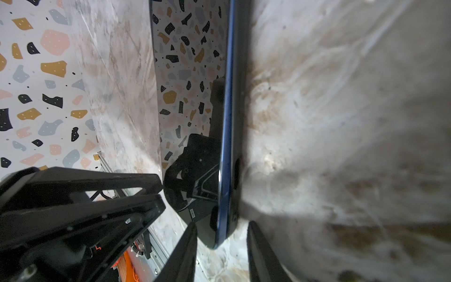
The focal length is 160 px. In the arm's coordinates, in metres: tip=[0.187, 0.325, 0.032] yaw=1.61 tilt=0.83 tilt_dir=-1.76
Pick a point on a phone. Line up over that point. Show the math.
Phone: pixel (201, 182)
Where the gripper would land: (221, 229)
Gap right in the picture: about -0.024 m
Gap up in the picture: about 0.018 m
Picture right, in the arm's axes = (cos(yaw), sin(yaw)) = (cos(1.61), sin(1.61)) = (-0.039, 0.999)
Picture up, in the arm's axes = (-sin(yaw), cos(yaw)) = (-0.999, -0.039)
Move = gap right * picture right + gap up * picture up = -0.024 * (-0.039, 0.999) + 0.018 * (-0.999, -0.039) = (-0.017, -0.025) m
Goal = tip + move = (0.187, 0.325) + (-0.017, -0.025) = (0.170, 0.300) m
Distance to move = sqrt((-0.017)^2 + (-0.025)^2) = 0.030 m
Lined up before moving (within 0.02 m)? 0.030 >= 0.02, so no
